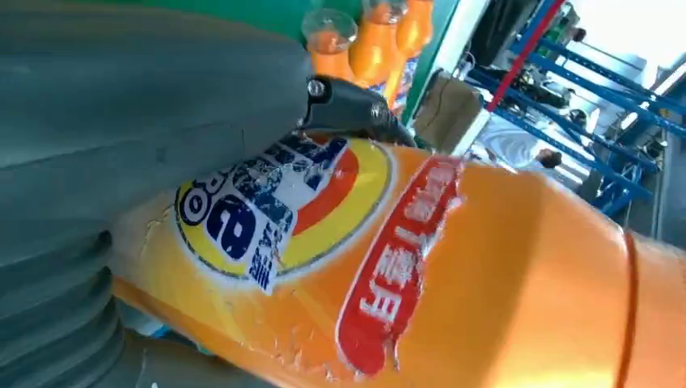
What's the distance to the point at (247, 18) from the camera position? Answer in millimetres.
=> 323 millimeters
